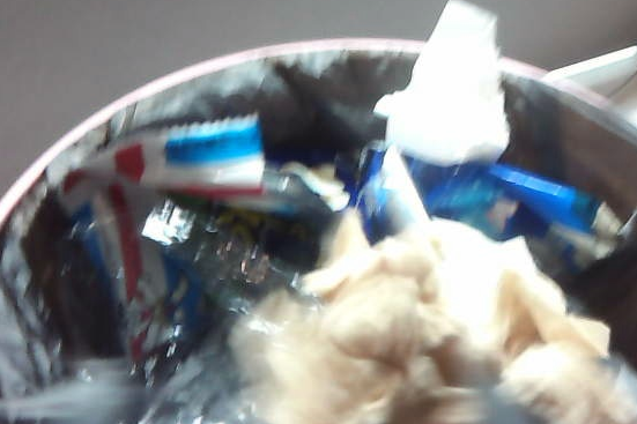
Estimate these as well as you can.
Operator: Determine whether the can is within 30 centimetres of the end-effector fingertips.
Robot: yes
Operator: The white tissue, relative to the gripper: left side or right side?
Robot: right
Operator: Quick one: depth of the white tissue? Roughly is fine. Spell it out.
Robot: twenty-three centimetres
